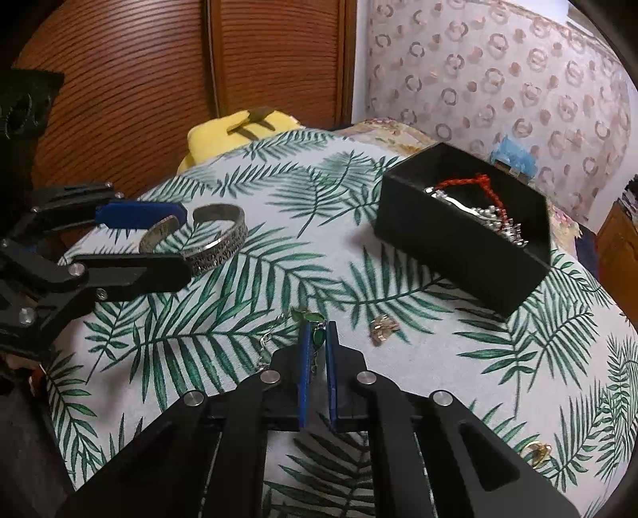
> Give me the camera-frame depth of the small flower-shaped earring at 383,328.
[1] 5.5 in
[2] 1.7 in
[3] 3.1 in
1
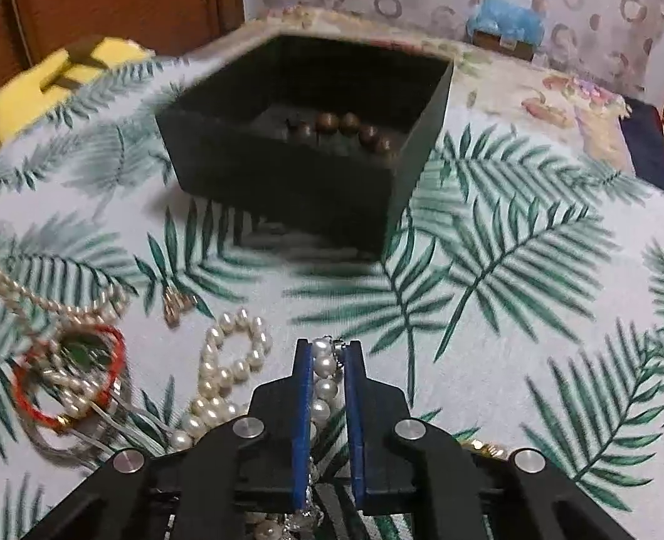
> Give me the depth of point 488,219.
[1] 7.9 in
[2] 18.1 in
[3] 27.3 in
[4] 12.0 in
1
